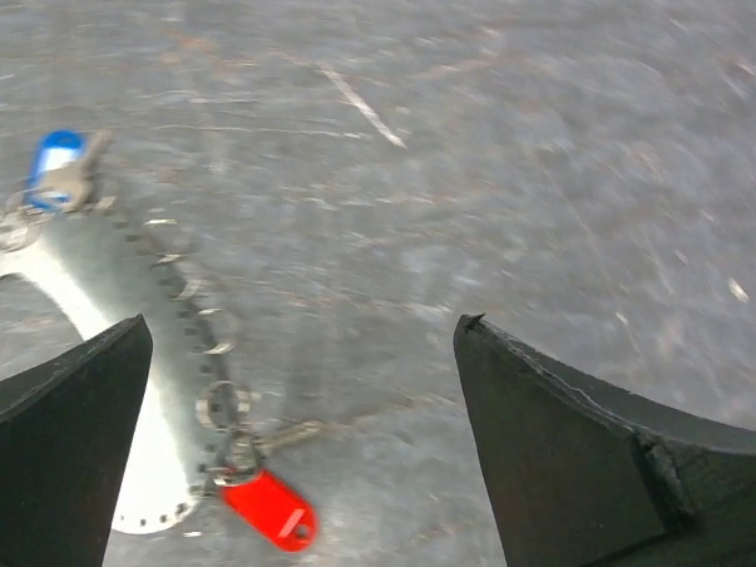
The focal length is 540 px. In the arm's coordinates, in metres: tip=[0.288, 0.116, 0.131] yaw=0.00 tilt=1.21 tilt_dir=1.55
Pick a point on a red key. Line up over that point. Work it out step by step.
Red key: pixel (267, 503)
Going straight down, the gripper lands at: (289, 380)
Gap right in the picture ≈ -0.009 m
Gap up in the picture ≈ -0.055 m
Picture right, in the arm's axes = (cos(yaw), sin(yaw)) = (cos(0.00), sin(0.00)) = (1.000, 0.000)
Picture up, in the arm's axes = (-sin(yaw), cos(yaw)) = (0.000, 1.000)
Move = gap right · picture right + gap up · picture up = -0.009 · (1.000, 0.000) + (-0.055) · (0.000, 1.000) = (-0.009, -0.055) m
Goal = tip + move = (0.288, 0.116) + (-0.009, -0.055) = (0.279, 0.061) m
Distance to move = √((-0.009)² + (-0.055)²) = 0.056 m
Lined up before the move (within 0.02 m)? 0.056 ≥ 0.02, so no
